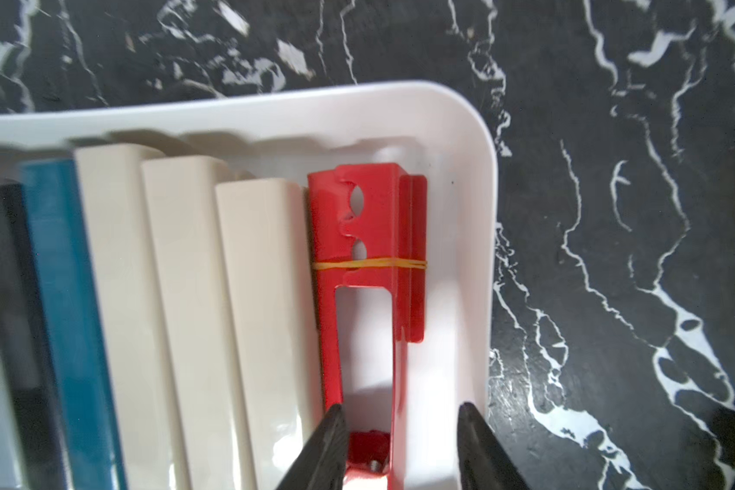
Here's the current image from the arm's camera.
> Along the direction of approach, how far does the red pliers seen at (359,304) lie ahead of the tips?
Roughly 4.9 centimetres.
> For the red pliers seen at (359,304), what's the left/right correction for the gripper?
2.2 centimetres to the left.
